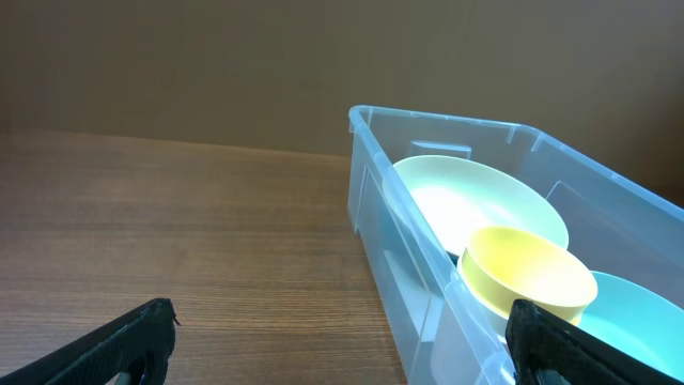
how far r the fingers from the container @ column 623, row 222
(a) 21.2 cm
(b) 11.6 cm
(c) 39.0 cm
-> (c) 39.0 cm
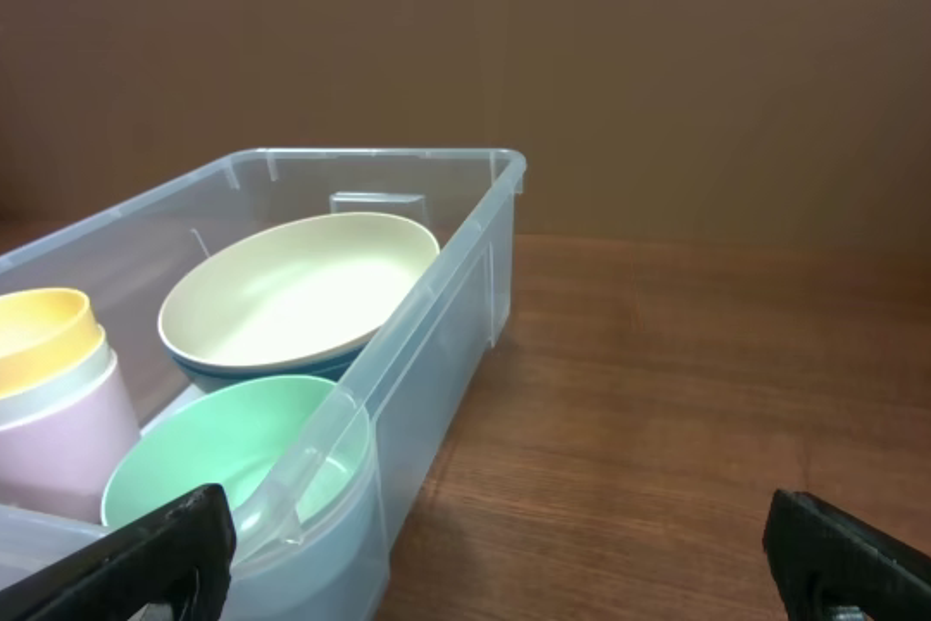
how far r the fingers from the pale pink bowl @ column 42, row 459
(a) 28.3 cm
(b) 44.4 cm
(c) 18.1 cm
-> (a) 28.3 cm
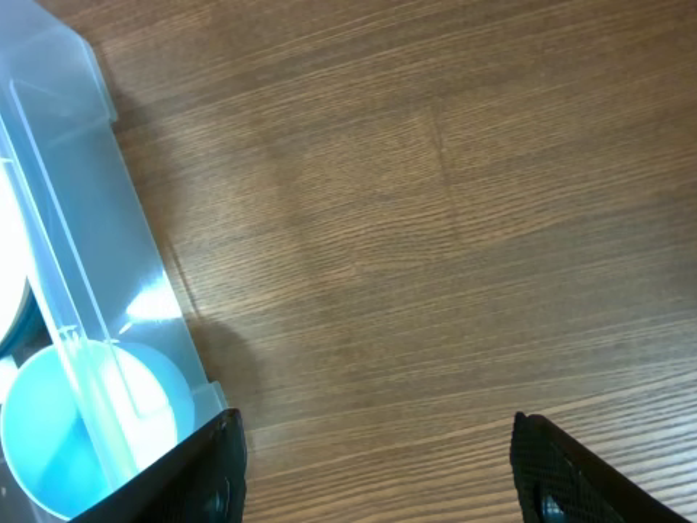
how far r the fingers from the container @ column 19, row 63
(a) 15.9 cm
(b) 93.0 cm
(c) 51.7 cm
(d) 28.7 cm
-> (d) 28.7 cm
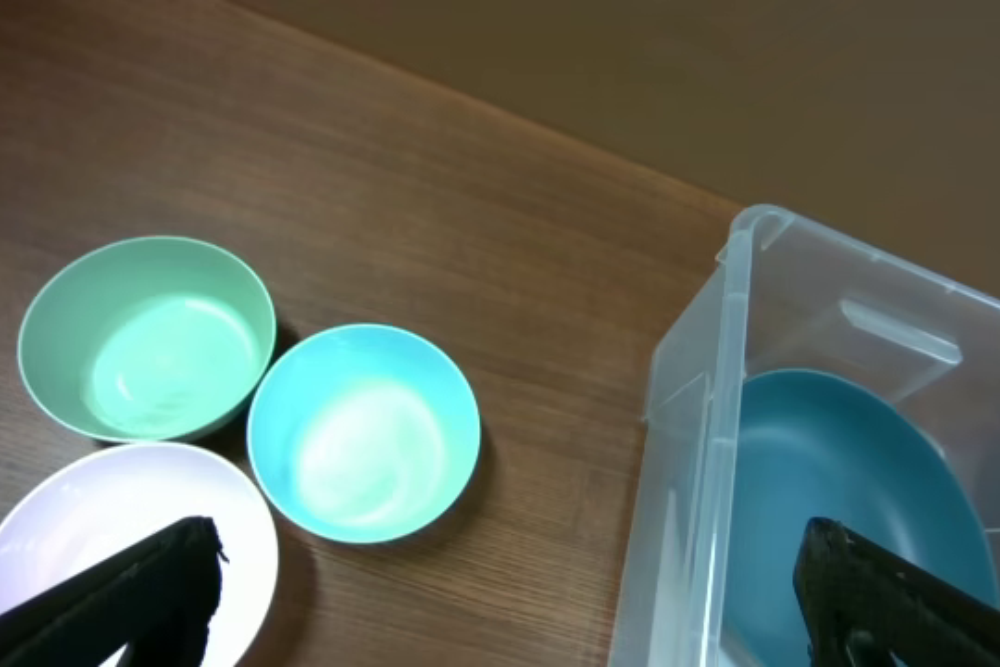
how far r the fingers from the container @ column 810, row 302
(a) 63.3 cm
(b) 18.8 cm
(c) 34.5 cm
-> (c) 34.5 cm
